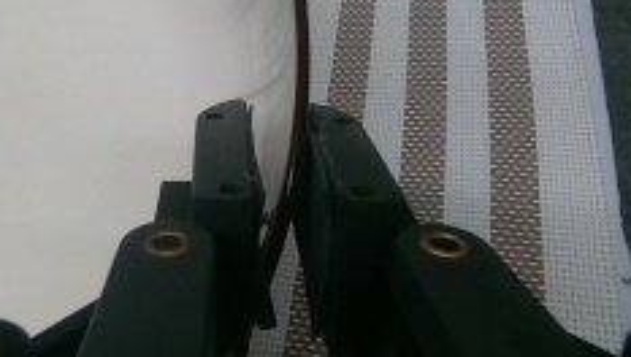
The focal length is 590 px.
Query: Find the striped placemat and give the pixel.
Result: (467,20)
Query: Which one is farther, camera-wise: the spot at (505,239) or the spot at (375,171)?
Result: the spot at (505,239)
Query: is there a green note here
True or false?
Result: false
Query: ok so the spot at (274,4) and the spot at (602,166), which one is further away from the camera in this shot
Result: the spot at (602,166)
